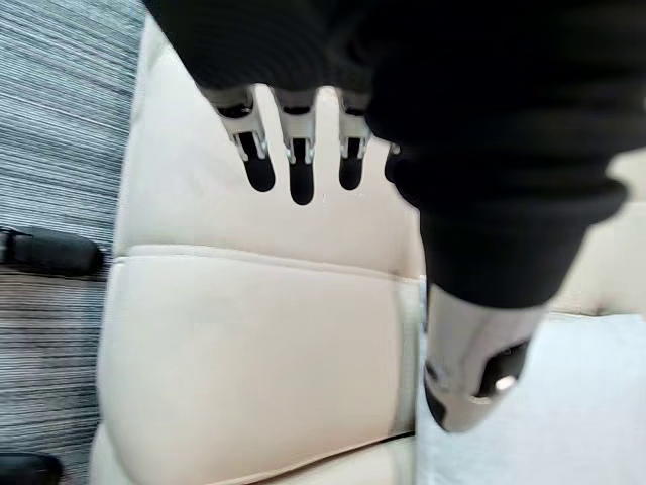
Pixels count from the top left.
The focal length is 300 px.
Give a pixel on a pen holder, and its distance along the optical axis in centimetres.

I can't spot any pen holder.

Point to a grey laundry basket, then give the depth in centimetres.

The camera can't see the grey laundry basket from here.

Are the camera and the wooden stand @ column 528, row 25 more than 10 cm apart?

I don't see a wooden stand.

